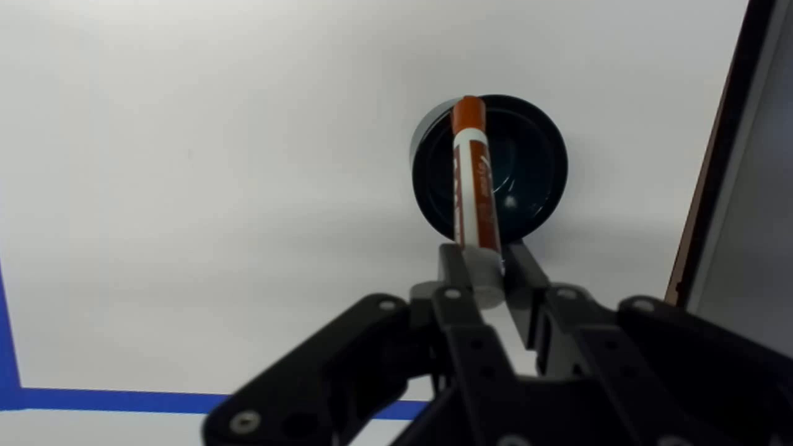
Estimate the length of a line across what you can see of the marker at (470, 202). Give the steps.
Real size ~ 1.7 cm
Edge pixels: (454, 204), (494, 200)
Size in the image = sqrt((494 - 454)**2 + (204 - 200)**2) = 40 px
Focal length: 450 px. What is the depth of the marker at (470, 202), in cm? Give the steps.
Depth = focal length * real size / size in the image = 450 * 1.7 / 40 = 19.1 cm
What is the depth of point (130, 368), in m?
0.430
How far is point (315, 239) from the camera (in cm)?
40.3
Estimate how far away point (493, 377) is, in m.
0.088
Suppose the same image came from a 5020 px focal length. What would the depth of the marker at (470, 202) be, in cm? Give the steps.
Depth = focal length * real size / size in the image = 5020 * 1.7 / 40 = 213.3 cm
